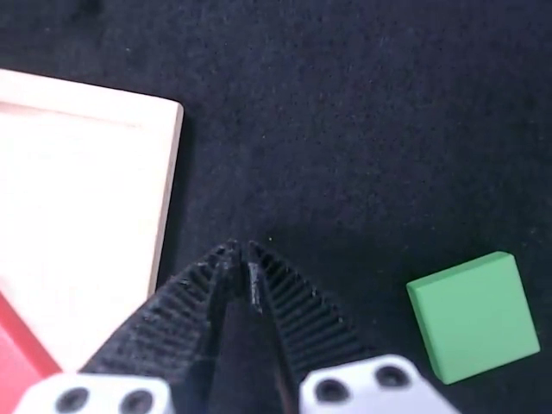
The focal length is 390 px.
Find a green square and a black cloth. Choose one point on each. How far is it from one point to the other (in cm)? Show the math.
Green square: at (470, 306), depth: about 12.9 cm
Black cloth: at (366, 138), depth: about 13.7 cm
Gap across the image: about 6.5 cm
Depth gap = 13.7 - 12.9 = 0.8 cm
Distance = sqrt(gap across the image^2 + depth gap^2) = sqrt(6.5^2 + 0.8^2) = 6.5 cm
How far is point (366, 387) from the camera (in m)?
0.07
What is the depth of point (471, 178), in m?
0.14
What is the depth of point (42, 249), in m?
0.13
